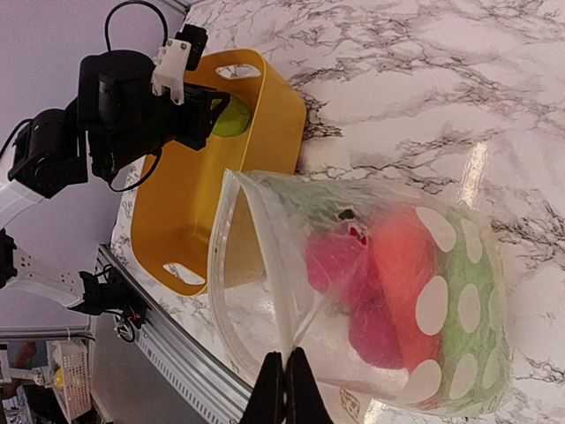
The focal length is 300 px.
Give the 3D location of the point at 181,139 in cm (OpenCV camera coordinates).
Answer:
(-11.7, -8.8, 36.1)

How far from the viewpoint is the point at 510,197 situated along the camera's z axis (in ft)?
0.816

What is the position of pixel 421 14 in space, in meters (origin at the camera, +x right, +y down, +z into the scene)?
(0.198, -0.264, 0.322)

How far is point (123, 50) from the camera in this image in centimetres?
24.2

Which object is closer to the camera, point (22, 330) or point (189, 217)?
point (189, 217)

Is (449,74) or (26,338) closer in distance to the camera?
(449,74)

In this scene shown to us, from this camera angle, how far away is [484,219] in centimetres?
26.2

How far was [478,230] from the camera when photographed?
0.798 feet

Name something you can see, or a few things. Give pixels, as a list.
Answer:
- zipper [218, 256]

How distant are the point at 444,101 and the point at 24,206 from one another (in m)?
0.494

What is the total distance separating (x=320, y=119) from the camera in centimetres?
39.8

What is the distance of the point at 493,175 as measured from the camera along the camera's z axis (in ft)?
0.859

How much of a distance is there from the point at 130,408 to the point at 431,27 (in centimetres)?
99.6

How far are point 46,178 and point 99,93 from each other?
104 mm

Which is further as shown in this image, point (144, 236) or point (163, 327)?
point (163, 327)

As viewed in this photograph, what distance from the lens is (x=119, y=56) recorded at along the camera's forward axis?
235mm

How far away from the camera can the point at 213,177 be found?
0.503m

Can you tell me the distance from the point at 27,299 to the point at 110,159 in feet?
2.301
